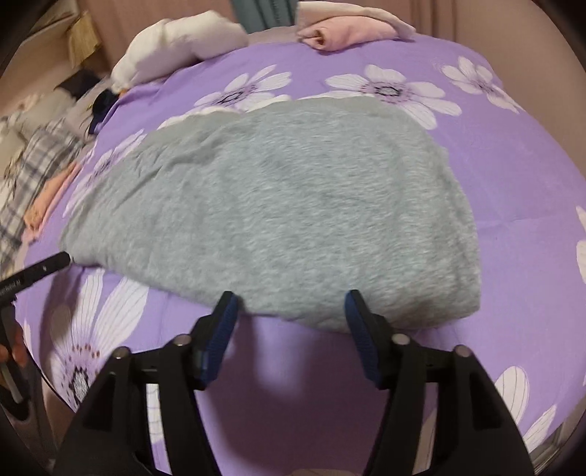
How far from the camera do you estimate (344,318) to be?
107 mm

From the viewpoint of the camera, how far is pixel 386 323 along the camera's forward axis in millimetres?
83

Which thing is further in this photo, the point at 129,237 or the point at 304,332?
the point at 129,237

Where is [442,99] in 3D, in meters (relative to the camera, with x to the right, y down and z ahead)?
(0.237, -0.225, 0.247)

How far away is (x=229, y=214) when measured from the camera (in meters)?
0.15

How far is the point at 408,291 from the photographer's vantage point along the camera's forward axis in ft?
0.33

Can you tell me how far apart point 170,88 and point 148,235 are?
57.6cm

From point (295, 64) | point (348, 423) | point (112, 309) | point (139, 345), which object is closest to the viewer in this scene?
point (348, 423)

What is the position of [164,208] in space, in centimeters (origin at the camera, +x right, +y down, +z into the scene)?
(-10.9, -2.6, 16.7)

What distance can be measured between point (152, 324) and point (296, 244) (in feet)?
0.39

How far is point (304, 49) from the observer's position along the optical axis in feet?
1.28

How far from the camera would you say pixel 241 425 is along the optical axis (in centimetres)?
8.8

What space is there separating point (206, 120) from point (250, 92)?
191mm

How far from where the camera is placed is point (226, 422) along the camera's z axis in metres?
0.09

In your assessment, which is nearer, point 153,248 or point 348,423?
point 348,423

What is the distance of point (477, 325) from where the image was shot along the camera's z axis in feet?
0.30

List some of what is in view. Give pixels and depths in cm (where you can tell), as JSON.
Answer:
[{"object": "folded grey fleece garment", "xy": [278, 204], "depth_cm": 15.0}, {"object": "floral purple bedspread", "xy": [513, 182]}]

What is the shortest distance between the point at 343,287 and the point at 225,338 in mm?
64
